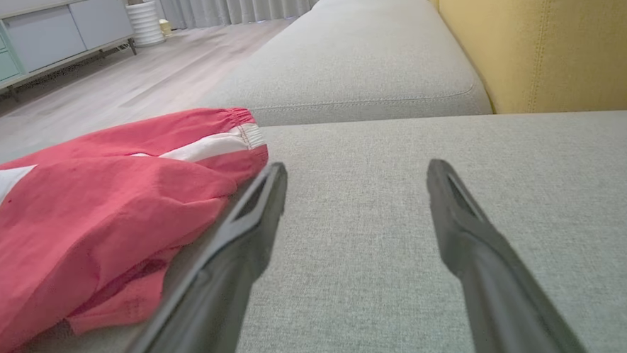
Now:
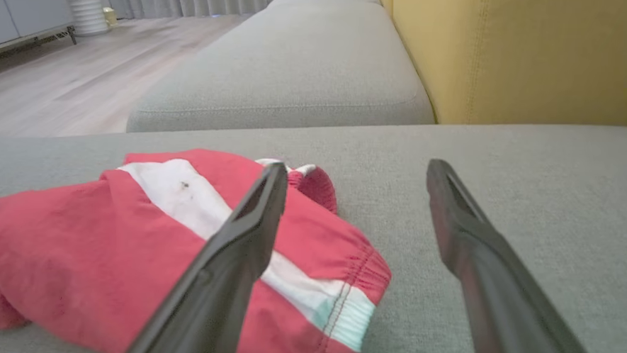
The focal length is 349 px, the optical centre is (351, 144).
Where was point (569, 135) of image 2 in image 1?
out of view
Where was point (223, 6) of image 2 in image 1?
[268, 12]
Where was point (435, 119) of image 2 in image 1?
[493, 110]
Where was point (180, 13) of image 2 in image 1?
[228, 21]
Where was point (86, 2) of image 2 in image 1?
[144, 15]
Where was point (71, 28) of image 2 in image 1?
[131, 40]
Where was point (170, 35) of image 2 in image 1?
[220, 42]
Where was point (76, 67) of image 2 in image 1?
[138, 76]
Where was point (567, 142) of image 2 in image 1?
out of view
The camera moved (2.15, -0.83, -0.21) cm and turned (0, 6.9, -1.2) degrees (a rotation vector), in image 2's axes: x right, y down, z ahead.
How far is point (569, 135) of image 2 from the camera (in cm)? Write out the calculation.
In image 1: out of view, so can't triangulate
Depth by eye ≈ 39.7 cm
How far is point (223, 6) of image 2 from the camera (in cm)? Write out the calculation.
In image 1: (268, 12)
Lens distortion: small
Without the rotation = (268, 12) rotated by (0, -6.9, 1.2) degrees = (225, 5)
Parallax in x = 225 - 223 = 2 px, too small to triangulate
Depth by eye ≈ 349.4 cm
